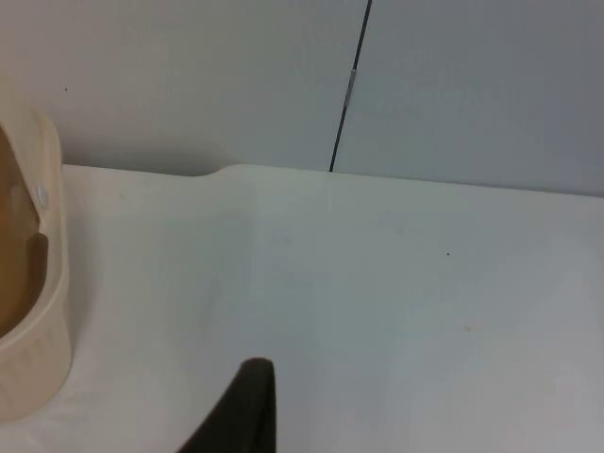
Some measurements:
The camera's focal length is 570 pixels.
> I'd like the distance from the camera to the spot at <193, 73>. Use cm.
I'd say 57.7cm.
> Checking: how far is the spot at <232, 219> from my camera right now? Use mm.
That's 628mm.
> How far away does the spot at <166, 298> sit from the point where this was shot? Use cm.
It's roughly 55.3cm from the lens.
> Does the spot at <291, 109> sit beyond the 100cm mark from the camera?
No.
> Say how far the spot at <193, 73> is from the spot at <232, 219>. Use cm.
Somewhere around 15.6cm.
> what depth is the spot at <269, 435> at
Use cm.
The camera is 9.6cm from the spot at <269, 435>.
